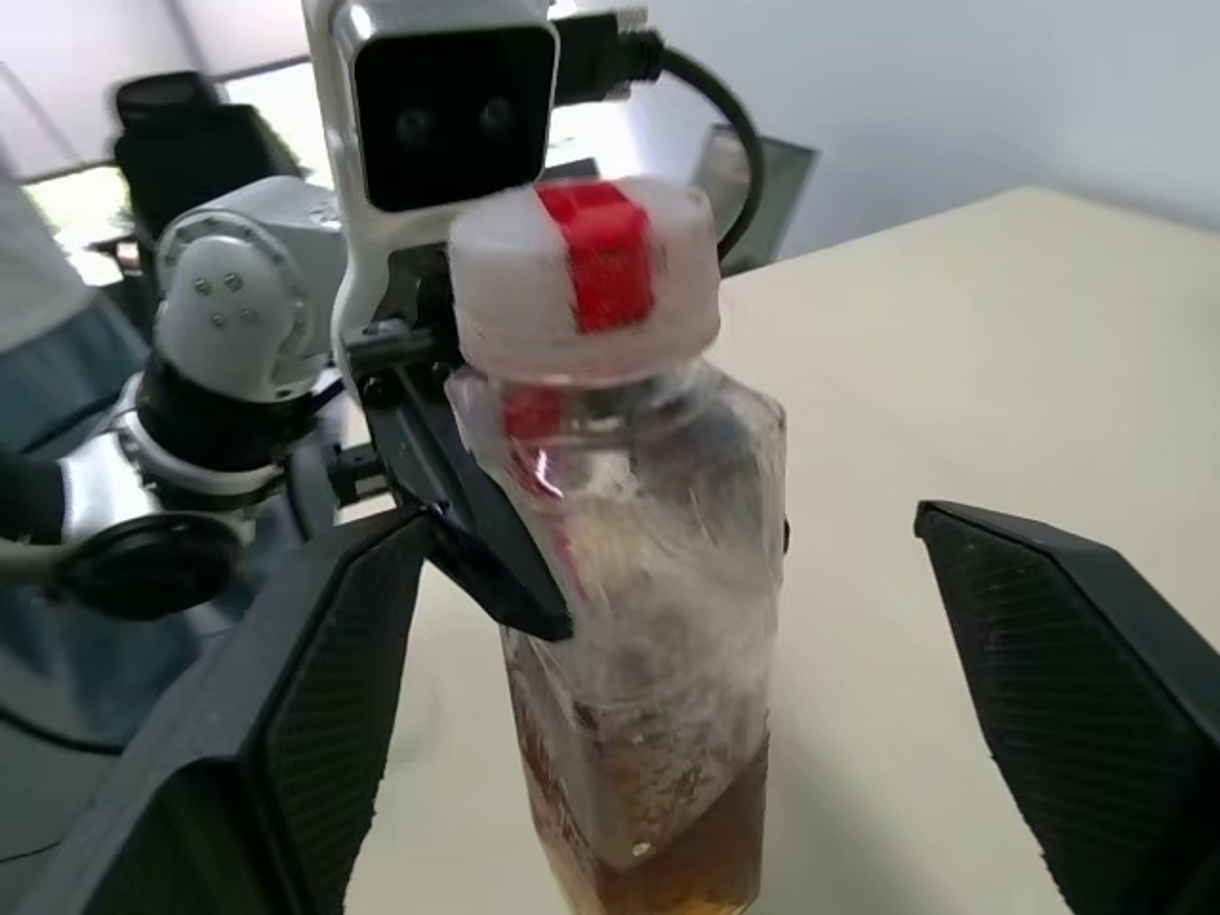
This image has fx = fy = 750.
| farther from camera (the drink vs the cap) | drink |
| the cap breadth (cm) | 3.6 |
